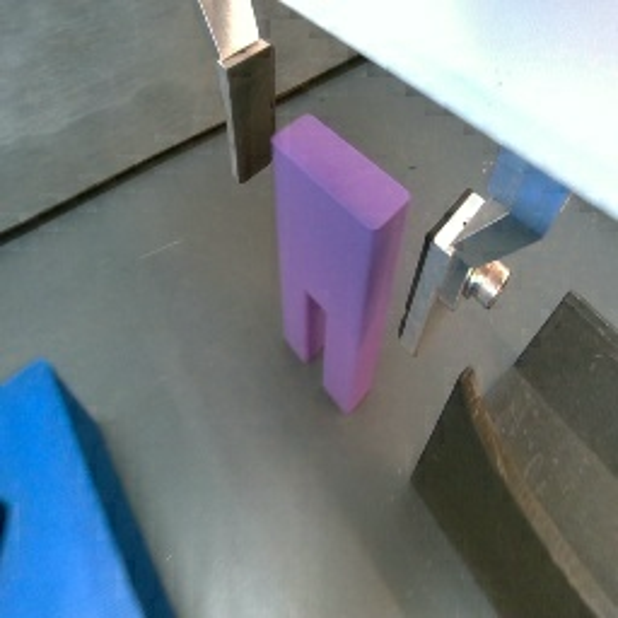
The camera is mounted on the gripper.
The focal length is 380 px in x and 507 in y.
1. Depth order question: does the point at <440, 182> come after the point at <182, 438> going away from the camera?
yes
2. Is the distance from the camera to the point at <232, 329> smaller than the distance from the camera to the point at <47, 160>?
yes
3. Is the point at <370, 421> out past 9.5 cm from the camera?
yes
